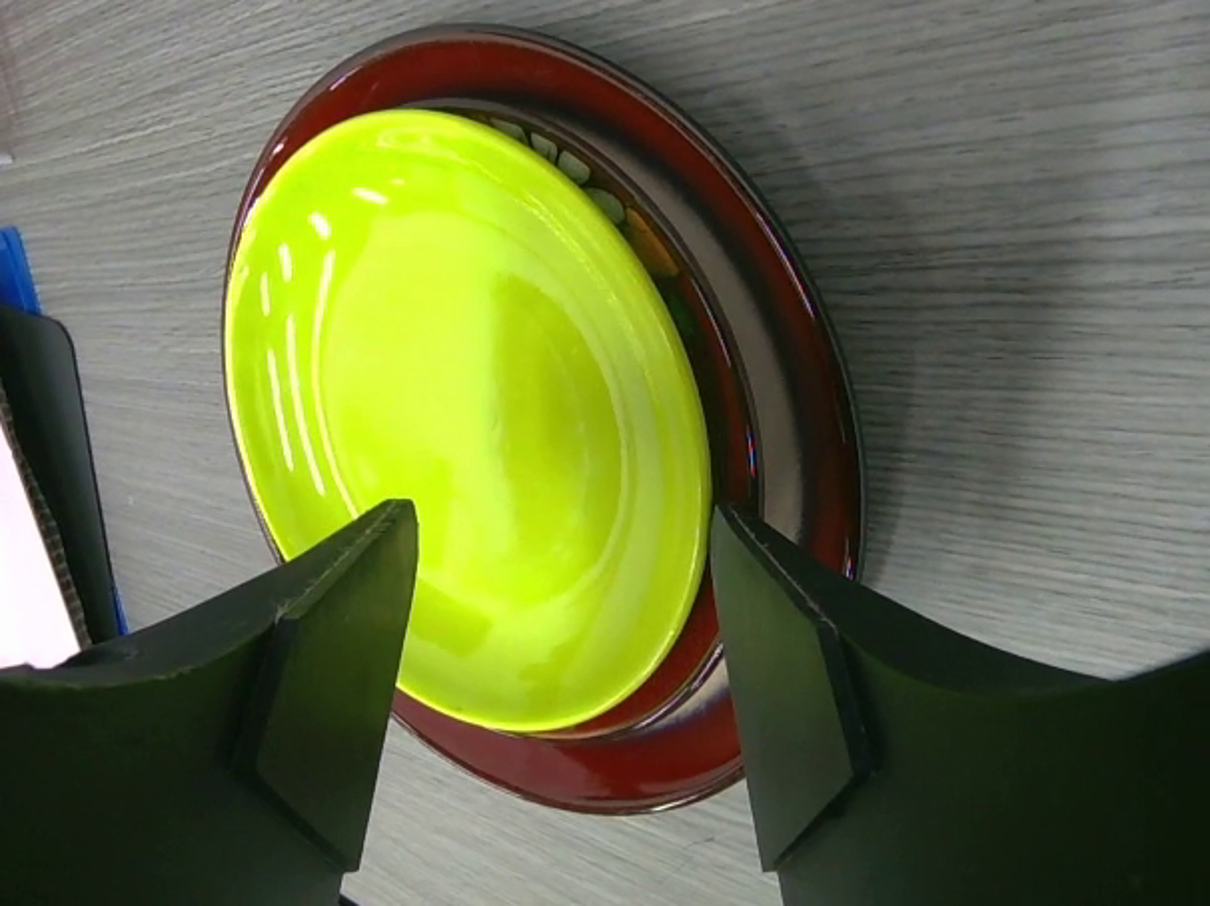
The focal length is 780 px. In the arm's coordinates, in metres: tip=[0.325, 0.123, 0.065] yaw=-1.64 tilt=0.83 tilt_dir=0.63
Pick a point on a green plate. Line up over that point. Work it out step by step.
Green plate: pixel (462, 410)
Going straight down, the gripper lands at: (612, 492)
Error right in the picture ≈ -0.044 m
Error up in the picture ≈ 0.011 m
Picture right, in the arm's axes = (cos(yaw), sin(yaw)) = (cos(-1.64), sin(-1.64)) = (-0.069, -0.998)
Picture up, in the arm's axes = (-sin(yaw), cos(yaw)) = (0.998, -0.069)
Move = error right × picture right + error up × picture up = -0.044 × (-0.069, -0.998) + 0.011 × (0.998, -0.069) = (0.014, 0.043) m
Goal = tip + move = (0.325, 0.123) + (0.014, 0.043) = (0.339, 0.166) m
Distance to move = √(0.014² + 0.043²) = 0.045 m
Lined up to begin with (within 0.02 m)? 0.045 ≥ 0.02, so no
